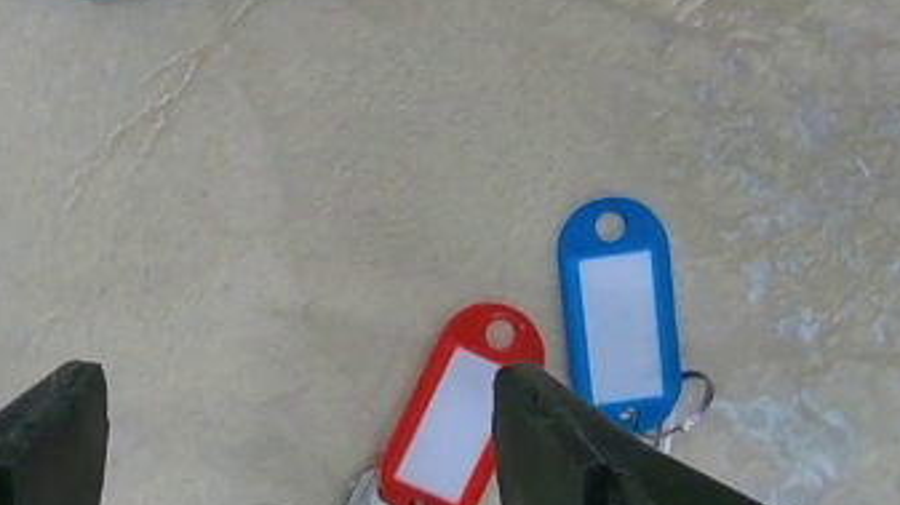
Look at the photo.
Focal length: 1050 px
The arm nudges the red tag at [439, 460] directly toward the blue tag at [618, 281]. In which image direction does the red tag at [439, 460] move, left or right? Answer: Right
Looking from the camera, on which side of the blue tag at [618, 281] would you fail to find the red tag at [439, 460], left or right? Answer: Right
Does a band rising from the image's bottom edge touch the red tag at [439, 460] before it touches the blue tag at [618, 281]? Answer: Yes
